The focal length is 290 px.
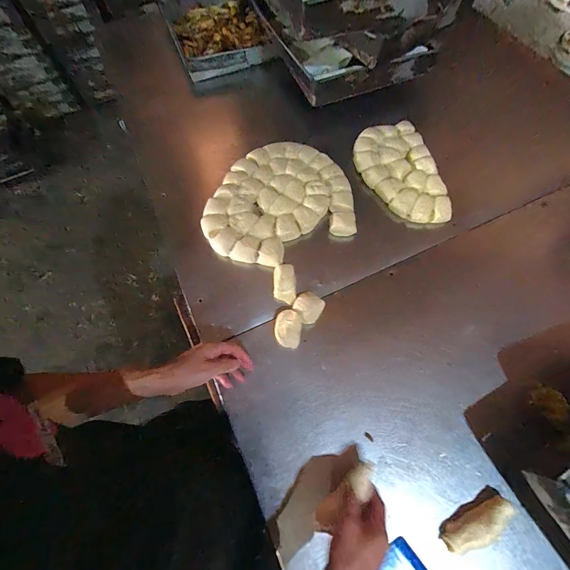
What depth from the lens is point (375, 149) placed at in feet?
2.233

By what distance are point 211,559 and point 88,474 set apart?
0.245 metres

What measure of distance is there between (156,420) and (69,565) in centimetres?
21.2

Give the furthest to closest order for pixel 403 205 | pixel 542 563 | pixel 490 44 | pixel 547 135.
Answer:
pixel 547 135 → pixel 490 44 → pixel 403 205 → pixel 542 563

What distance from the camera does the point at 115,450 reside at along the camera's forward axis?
1.685 feet

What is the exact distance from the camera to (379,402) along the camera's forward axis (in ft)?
1.626

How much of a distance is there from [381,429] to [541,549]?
9.93 inches

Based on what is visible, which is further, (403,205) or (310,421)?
(403,205)

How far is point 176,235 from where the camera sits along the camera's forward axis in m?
0.618

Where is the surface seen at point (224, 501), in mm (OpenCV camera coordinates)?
(-106, 379, 510)

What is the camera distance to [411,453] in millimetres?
468

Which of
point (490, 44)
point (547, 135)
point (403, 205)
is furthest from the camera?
point (547, 135)

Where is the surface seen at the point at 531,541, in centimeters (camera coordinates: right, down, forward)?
(35.0, 36.4, 41.2)

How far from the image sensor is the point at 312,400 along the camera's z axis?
50.2 cm

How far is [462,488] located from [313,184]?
60.7cm

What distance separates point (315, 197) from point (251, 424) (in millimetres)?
466

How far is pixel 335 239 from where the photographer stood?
0.631 meters

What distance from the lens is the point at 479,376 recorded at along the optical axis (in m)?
0.502

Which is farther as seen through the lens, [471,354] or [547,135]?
[547,135]

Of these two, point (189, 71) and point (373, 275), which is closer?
point (373, 275)

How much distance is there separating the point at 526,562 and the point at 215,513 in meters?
0.467

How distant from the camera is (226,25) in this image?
0.887m

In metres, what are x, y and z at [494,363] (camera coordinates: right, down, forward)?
(0.370, 0.138, 0.512)
